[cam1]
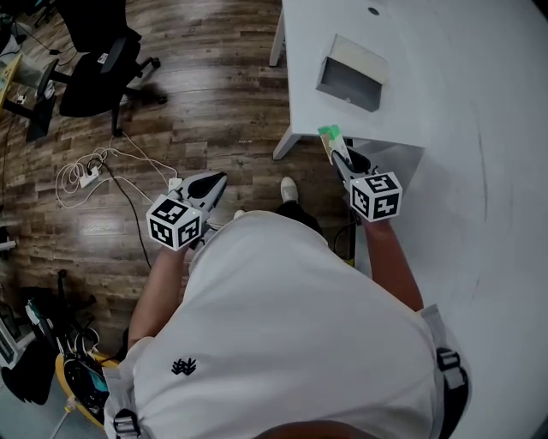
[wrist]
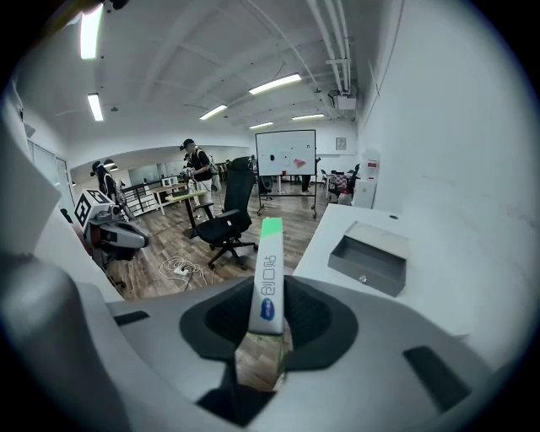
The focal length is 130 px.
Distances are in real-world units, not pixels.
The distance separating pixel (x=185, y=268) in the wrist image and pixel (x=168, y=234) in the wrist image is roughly 1.28 m.
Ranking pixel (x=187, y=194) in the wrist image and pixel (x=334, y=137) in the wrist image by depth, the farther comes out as pixel (x=334, y=137) in the wrist image.
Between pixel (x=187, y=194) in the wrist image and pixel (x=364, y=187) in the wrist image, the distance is 2.72 m.
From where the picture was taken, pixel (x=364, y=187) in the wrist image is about 1.60 m away.
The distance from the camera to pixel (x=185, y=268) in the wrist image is 1.29 m.
